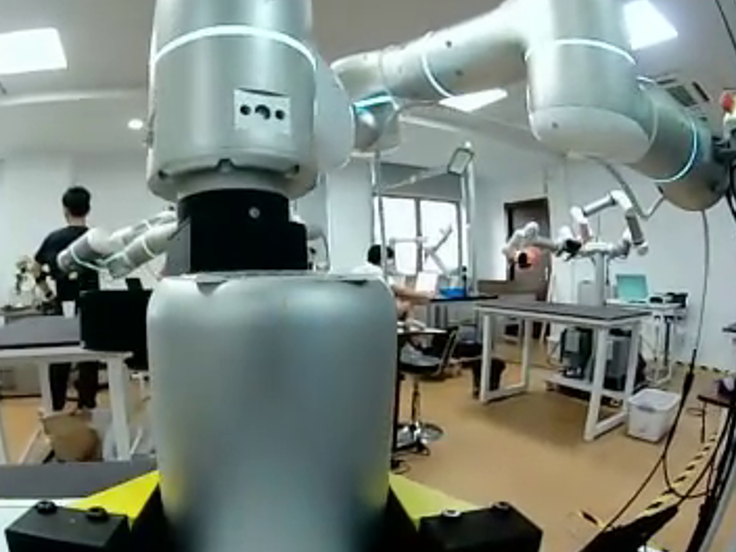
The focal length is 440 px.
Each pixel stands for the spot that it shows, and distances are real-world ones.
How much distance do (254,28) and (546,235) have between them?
638.0 cm

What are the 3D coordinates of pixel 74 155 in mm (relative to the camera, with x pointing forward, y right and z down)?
(4125, -3261, -1487)

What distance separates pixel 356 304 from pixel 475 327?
4997 mm

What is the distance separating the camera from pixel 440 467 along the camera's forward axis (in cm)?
213.1

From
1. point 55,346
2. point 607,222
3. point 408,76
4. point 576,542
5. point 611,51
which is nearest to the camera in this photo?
point 611,51

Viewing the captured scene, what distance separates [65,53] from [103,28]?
445 mm

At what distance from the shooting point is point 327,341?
0.080m

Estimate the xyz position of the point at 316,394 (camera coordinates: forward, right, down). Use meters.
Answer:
(0.079, -0.009, 0.022)

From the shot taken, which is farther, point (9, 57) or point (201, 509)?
point (9, 57)

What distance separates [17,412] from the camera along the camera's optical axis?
7.680 ft

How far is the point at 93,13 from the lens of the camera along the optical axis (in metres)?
1.966

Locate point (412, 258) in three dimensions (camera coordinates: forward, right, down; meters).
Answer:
(5.726, 0.586, -0.235)

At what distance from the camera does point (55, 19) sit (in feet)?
6.142

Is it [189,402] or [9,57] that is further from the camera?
[9,57]

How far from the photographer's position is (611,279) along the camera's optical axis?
4.463 metres

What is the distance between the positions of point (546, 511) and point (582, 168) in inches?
194.38

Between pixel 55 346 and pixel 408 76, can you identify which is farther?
pixel 55 346

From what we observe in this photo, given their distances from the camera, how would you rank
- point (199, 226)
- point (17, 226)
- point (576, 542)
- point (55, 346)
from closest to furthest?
point (199, 226) → point (55, 346) → point (576, 542) → point (17, 226)

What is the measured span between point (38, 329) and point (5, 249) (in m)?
3.395

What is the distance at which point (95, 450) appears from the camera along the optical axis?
1743 millimetres

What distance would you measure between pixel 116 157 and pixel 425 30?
3.656 m

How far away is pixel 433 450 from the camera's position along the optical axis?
2.361 meters

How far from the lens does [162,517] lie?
0.295 ft
